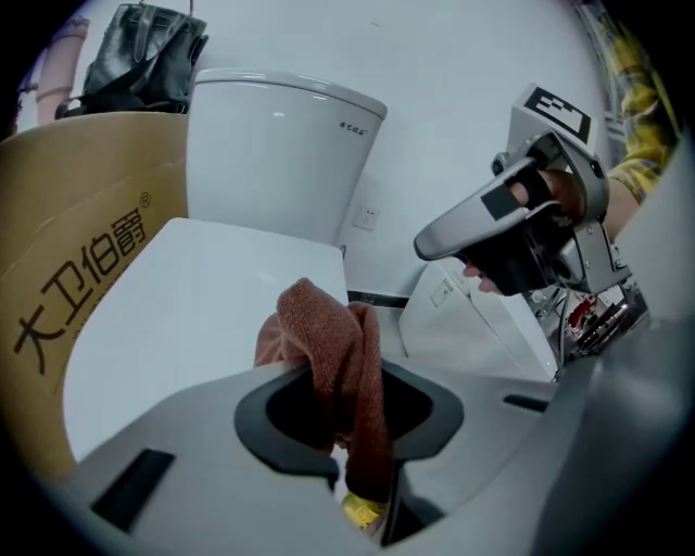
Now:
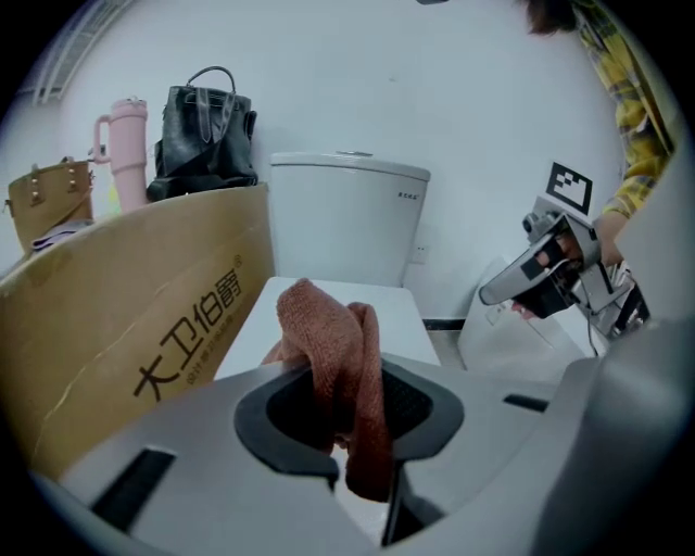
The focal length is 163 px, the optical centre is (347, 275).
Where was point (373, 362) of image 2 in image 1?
on the gripper
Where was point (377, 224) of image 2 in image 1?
[308, 159]
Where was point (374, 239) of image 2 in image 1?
[302, 178]
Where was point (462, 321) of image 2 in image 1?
[405, 300]
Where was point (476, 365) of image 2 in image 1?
[416, 346]
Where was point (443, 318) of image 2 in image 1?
[386, 294]
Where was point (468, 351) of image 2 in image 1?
[409, 332]
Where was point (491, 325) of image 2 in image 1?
[435, 307]
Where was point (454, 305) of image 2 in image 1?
[400, 282]
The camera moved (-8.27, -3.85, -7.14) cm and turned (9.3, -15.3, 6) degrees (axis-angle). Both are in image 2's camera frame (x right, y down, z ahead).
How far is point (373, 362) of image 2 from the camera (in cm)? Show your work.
Match in image 1: it moves with the camera, so can't triangulate
Depth ≈ 8.0 cm
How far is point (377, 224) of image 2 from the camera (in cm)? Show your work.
Match in image 1: (308, 159)
Lens distortion: too large to triangulate
Depth ≈ 35.8 cm
